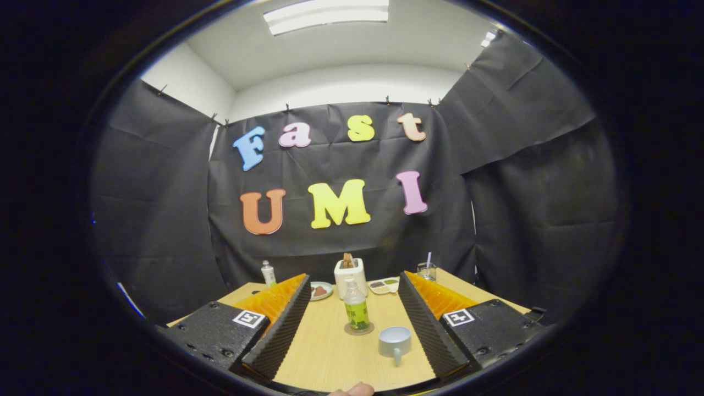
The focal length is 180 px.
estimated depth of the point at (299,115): 1.149 m
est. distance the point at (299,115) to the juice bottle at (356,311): 1.400 m
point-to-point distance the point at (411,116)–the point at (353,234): 1.114 m
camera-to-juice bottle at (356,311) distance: 0.379 m
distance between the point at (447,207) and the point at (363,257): 0.643 m
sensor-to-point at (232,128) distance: 1.044 m
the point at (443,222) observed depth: 1.025 m
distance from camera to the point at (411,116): 1.215 m
